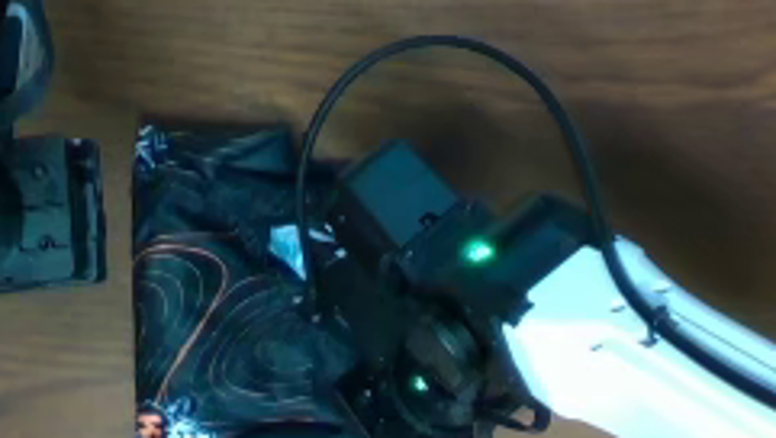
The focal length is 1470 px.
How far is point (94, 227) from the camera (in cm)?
65.2
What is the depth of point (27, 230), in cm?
63.7
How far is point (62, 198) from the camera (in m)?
0.635
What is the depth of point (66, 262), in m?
0.632
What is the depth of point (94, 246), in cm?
65.1
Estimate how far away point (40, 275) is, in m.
0.634
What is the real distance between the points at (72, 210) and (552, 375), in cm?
21.2
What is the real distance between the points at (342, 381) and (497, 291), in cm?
18.6
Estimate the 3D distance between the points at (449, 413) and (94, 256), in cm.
20.5
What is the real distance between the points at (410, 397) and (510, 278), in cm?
16.4
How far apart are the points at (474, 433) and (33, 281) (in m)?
0.264
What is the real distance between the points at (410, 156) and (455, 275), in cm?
9.1
